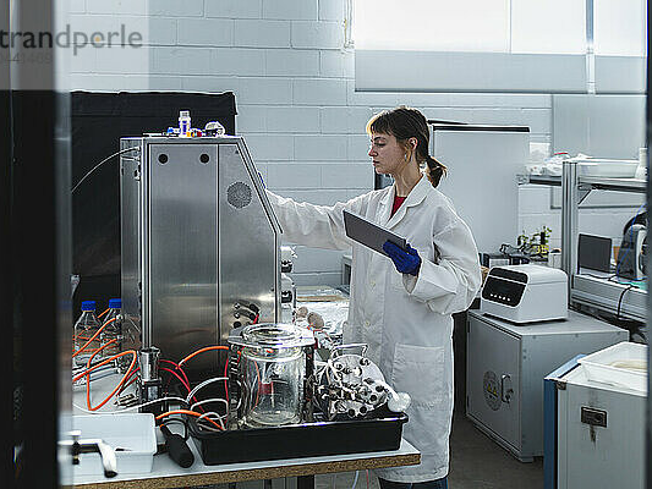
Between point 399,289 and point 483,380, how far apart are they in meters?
1.35

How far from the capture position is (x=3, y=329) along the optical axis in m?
0.55

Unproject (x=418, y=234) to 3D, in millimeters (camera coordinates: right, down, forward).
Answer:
(310, -35, 2615)

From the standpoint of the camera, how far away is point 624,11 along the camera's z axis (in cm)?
482

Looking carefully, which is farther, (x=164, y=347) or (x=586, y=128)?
(x=586, y=128)

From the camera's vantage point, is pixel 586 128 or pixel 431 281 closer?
pixel 431 281

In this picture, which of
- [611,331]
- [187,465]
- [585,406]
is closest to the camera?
[187,465]

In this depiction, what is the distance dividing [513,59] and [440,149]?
0.88 metres

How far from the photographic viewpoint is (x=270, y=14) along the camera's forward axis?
14.4ft

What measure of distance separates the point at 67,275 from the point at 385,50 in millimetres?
4155

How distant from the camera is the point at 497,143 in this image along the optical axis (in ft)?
14.6

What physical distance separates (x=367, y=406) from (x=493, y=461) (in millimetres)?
1907

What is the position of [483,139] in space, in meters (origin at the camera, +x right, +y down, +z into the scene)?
(0.89, -0.59, 4.40)

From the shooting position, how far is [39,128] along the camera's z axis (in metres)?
0.52

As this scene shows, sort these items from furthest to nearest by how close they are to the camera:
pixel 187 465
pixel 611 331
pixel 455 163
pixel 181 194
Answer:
pixel 455 163 > pixel 611 331 > pixel 181 194 > pixel 187 465

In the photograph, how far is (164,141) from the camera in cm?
209

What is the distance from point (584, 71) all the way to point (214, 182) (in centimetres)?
342

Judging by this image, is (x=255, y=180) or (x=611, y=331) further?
(x=611, y=331)

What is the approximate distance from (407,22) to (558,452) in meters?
2.73

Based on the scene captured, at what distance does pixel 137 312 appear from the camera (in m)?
2.20

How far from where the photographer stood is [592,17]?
190 inches

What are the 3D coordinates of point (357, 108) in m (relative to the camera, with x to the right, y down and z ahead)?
(0.19, -0.79, 4.57)

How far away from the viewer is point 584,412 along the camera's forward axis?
2670 millimetres
